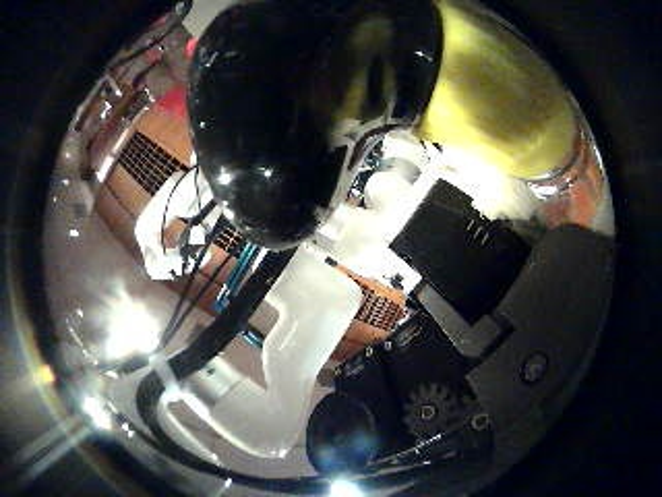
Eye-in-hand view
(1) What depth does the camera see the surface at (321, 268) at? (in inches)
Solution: roughly 8.5 inches
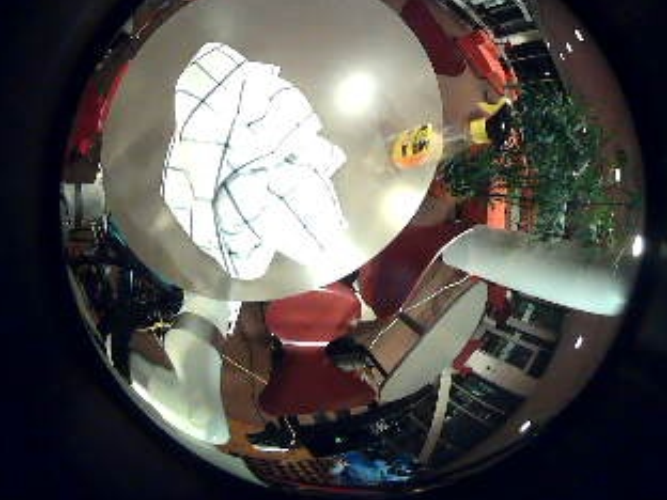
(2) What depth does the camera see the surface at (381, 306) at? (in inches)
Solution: roughly 18.6 inches
